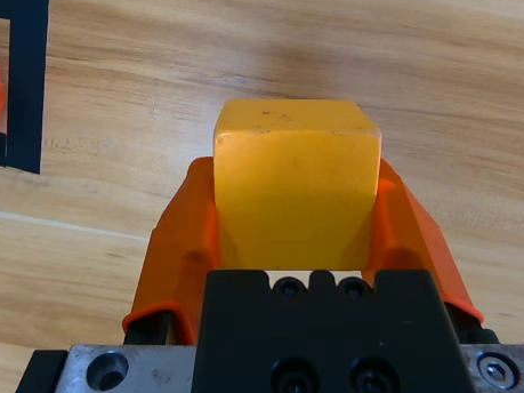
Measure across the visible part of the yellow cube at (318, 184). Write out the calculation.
Actual span ≈ 4.2 cm
Edges: (215, 184), (377, 184)
Span in pixels = 377 - 215 = 162 px
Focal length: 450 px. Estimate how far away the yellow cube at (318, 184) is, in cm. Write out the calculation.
Distance = focal length * actual span / span in pixels = 450 * 4.2 / 162 = 11.7 cm
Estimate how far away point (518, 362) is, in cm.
7.6
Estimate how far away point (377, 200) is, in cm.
11.9
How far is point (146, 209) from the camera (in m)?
0.257
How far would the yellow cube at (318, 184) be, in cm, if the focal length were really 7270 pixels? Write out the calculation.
Distance = focal length * actual span / span in pixels = 7270 * 4.2 / 162 = 188.5 cm
